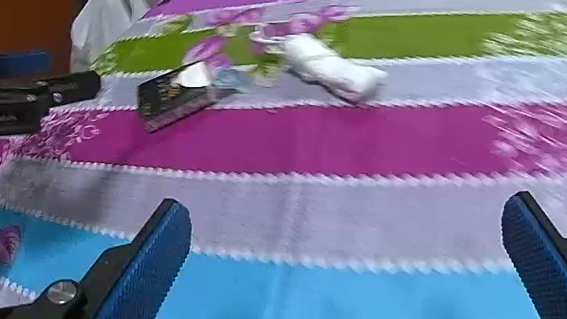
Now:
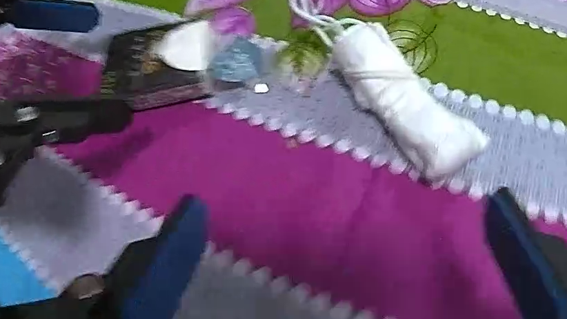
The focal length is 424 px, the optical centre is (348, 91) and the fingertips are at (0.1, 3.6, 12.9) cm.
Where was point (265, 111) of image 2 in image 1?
[251, 101]
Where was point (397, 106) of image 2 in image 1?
[327, 70]
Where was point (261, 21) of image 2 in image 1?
[234, 58]
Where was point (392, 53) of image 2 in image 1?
[320, 45]
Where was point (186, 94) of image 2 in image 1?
[200, 103]
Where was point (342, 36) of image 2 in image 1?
[288, 44]
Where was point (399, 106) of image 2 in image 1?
[329, 70]
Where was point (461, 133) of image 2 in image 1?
[368, 71]
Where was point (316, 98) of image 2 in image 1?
[280, 86]
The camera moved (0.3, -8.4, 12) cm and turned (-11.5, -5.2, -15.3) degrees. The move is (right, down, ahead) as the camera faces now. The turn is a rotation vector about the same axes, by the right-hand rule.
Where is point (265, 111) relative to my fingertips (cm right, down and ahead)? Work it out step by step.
In image 1: (251, 101)
Lens distortion: small
With the camera's turn undone = (251, 101) rotated by (11.5, 5.2, 15.3) degrees = (301, -5)
Parallax in y = -5 - 111 = -116 px
Pixels from centre = -5 - 91 = -96 px
Depth = (focal length * move down - pixels from centre * move ahead) / parallax = (424 * (-8.4) - (-96) * 12) / (-116) = (-3561.6 - (-1152)) / (-116) = -2409.6 / (-116) = 20.8 cm
Right of the camera = (x - centre x) * depth / focal length = (265 - 348) * 20.8 / 424 = -4.1 cm
Down from the camera = (y - centre y) * depth / focal length = (111 - 91) * 20.8 / 424 = 1.0 cm
Offset = (right, down, depth) - fingertips = (-4.1, 1.0, 20.8) - (0.1, 3.6, 12.9) = (-4.2, -2.6, 7.9) cm
Between the fingers? no
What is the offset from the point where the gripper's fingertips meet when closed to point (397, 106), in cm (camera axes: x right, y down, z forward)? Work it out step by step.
In image 1: (327, 70)
Lens distortion: small
With the camera's turn undone = (327, 70) rotated by (11.5, 5.2, 15.3) degrees = (383, -16)
Parallax in y = -16 - 106 = -122 px
Pixels from centre = -16 - 91 = -107 px
Depth = (focal length * move down - pixels from centre * move ahead) / parallax = (424 * (-8.4) - (-107) * 12) / (-122) = (-3561.6 - (-1284)) / (-122) = -2277.6 / (-122) = 18.7 cm
Right of the camera = (x - centre x) * depth / focal length = (397 - 348) * 18.7 / 424 = 2.2 cm
Down from the camera = (y - centre y) * depth / focal length = (106 - 91) * 18.7 / 424 = 0.7 cm
Offset = (right, down, depth) - fingertips = (2.2, 0.7, 18.7) - (0.1, 3.6, 12.9) = (2.1, -2.9, 5.8) cm
Between the fingers? no
